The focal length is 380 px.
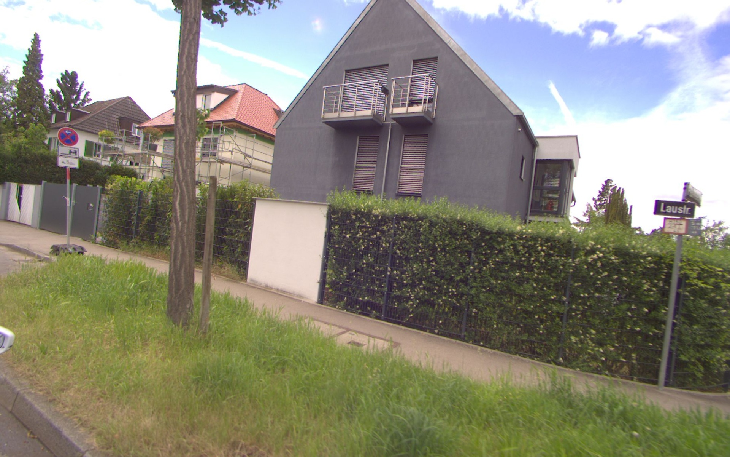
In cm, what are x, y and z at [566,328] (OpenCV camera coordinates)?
(276, 118, 517)

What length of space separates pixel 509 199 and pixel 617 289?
7.79 m

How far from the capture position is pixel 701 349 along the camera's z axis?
539cm

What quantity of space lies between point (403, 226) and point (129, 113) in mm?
39527

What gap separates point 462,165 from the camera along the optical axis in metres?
13.2

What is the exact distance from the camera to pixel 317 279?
22.5 ft

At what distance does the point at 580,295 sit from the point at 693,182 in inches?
73.6

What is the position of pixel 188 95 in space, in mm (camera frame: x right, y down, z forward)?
(-1667, -1294, 3512)

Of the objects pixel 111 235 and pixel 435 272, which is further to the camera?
pixel 111 235

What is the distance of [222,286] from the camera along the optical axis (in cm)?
715

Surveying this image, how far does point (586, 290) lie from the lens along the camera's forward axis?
5.18 meters

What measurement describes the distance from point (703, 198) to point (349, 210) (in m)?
5.03

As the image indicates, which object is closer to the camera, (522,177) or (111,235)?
(111,235)

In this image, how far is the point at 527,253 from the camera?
5.35 meters

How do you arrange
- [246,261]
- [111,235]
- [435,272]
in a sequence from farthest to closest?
[111,235]
[246,261]
[435,272]

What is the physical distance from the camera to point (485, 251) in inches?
219

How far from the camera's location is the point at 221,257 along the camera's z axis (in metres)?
8.26

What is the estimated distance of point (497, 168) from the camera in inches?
496

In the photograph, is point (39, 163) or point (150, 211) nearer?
point (150, 211)

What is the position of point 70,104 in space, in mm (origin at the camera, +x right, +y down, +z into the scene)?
(-31090, -13581, 39441)

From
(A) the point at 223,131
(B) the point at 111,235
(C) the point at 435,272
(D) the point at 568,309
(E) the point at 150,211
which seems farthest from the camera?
(A) the point at 223,131

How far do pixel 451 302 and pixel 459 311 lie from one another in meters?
0.40

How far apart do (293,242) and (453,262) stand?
313 centimetres
